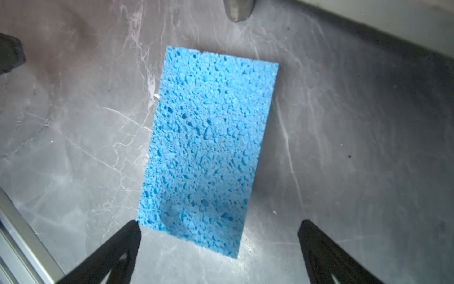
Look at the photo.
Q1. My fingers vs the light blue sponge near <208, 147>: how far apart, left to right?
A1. Left by 7 mm.

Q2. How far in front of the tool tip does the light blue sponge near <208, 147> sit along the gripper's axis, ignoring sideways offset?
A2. 31 mm.

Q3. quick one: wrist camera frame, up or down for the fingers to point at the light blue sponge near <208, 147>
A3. Up.

